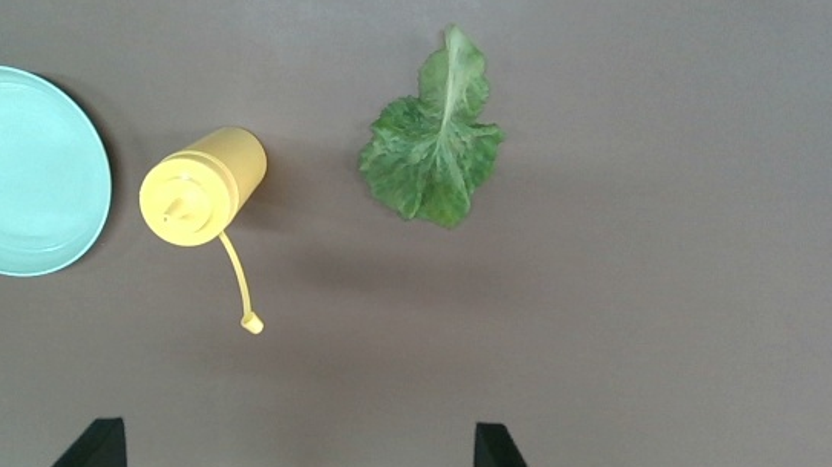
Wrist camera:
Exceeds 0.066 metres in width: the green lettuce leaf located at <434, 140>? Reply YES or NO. YES
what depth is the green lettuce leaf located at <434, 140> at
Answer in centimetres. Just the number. 52.4
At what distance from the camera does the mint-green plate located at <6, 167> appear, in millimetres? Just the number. 564
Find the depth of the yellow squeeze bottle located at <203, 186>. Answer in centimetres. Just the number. 39.1
